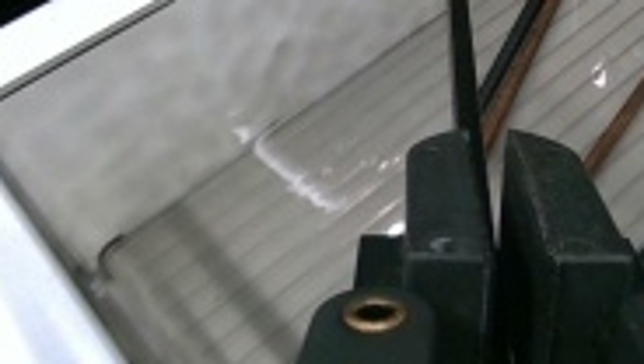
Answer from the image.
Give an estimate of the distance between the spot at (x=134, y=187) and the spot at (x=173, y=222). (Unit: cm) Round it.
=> approx. 2 centimeters
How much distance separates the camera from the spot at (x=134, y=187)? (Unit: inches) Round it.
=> approx. 10 inches
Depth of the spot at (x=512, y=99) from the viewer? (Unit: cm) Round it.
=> approx. 27 centimeters
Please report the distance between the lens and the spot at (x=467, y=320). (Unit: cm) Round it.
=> approx. 8 centimeters
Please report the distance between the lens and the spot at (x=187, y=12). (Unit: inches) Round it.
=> approx. 9 inches
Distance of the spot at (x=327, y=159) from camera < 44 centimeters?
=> yes
